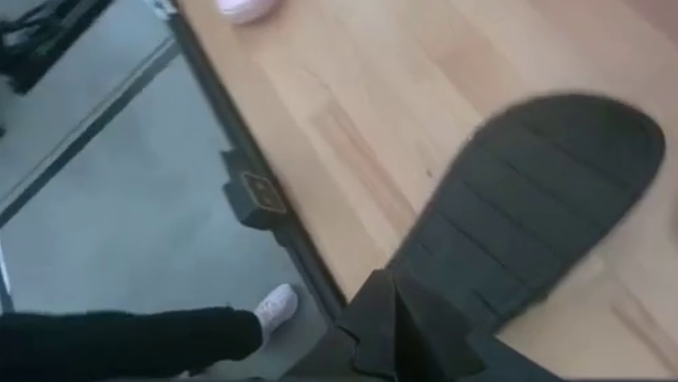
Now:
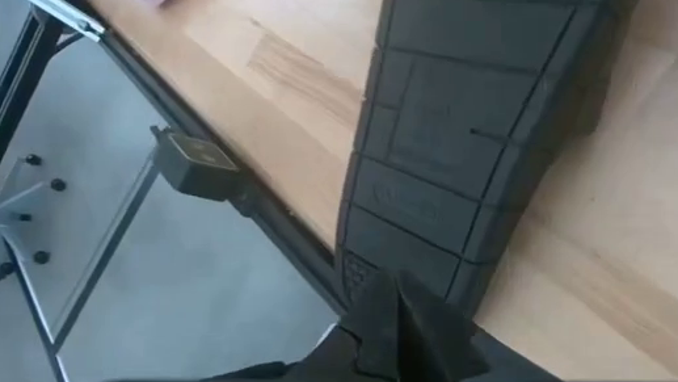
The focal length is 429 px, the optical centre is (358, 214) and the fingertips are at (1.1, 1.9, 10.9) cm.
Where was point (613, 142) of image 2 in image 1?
[549, 311]
